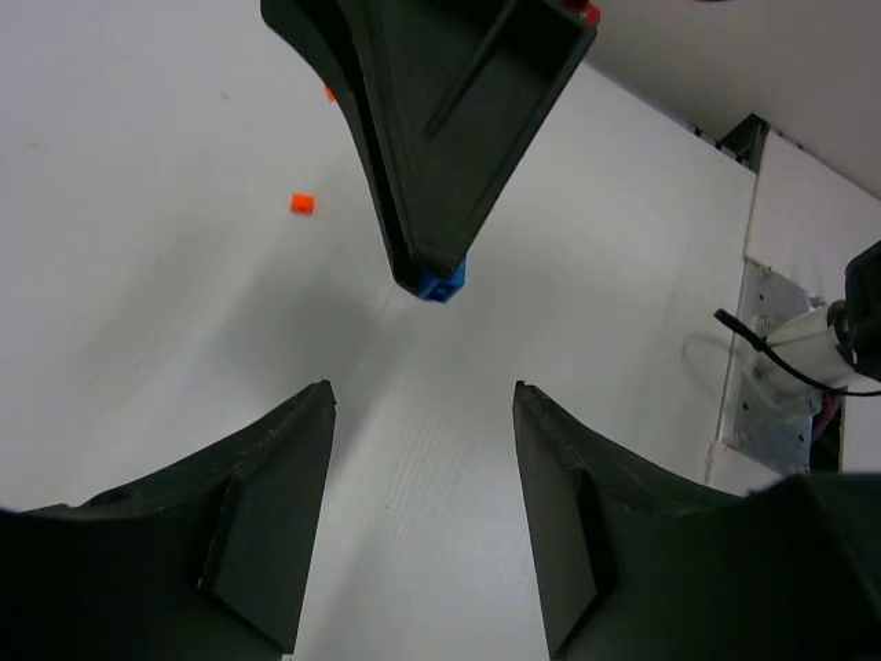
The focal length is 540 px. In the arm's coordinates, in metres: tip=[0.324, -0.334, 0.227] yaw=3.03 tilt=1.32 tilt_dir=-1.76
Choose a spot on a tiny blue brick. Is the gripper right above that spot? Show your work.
Tiny blue brick: at (435, 288)
Where the gripper would land: (340, 502)
Error right in the image ≈ 0.000 m
Error up in the image ≈ 0.024 m
Image right, in the arm's axes = (cos(yaw), sin(yaw)) = (cos(3.03), sin(3.03)) = (-0.994, 0.111)
Image up, in the arm's axes = (-sin(yaw), cos(yaw)) = (-0.111, -0.994)
Move = error right × image right + error up × image up = 0.000 × (-0.994, 0.111) + 0.024 × (-0.111, -0.994) = (-0.003, -0.024) m
New position = tip + move = (0.324, -0.334) + (-0.003, -0.024) = (0.321, -0.358) m
Length of the move = √((-0.003)² + (-0.024)²) = 0.024 m
Lined up (within 0.02 m)? 0.024 ≥ 0.02, so no
